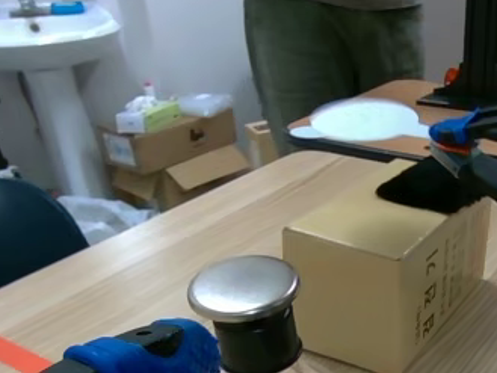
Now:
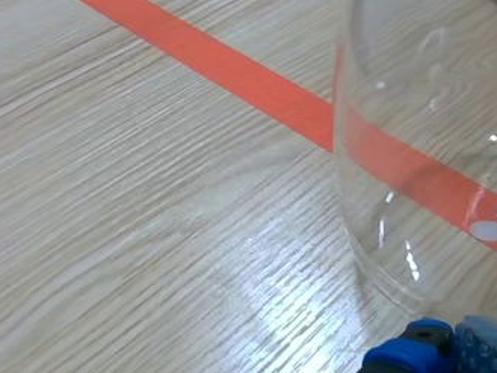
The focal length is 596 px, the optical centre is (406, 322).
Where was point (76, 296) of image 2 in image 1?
out of view
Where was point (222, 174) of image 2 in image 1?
out of view
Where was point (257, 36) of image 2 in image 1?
out of view
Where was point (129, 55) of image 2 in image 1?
out of view
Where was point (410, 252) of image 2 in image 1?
out of view
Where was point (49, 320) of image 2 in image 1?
out of view
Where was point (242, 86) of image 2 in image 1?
out of view
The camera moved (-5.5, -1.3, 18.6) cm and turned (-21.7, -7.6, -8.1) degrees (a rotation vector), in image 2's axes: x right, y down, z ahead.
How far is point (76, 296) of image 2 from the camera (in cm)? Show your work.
Same point in image 1: out of view, so can't triangulate
Estimated depth ≈ 16.9 cm
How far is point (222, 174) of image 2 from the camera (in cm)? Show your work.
Same point in image 1: out of view, so can't triangulate
Estimated depth ≈ 19.7 cm
